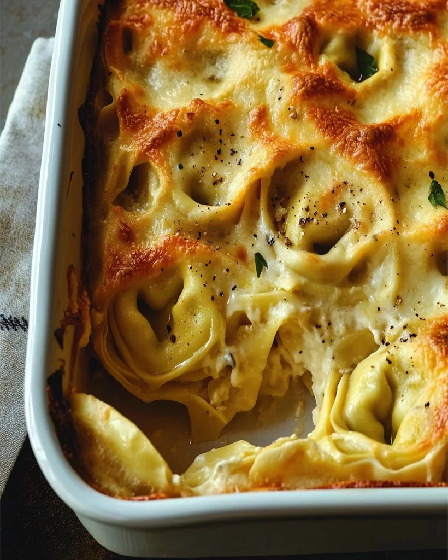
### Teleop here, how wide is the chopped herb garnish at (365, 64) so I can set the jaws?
About 0.6 centimeters

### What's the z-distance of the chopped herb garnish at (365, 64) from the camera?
About 35.5 centimeters

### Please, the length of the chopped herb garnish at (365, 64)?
About 1.1 centimeters

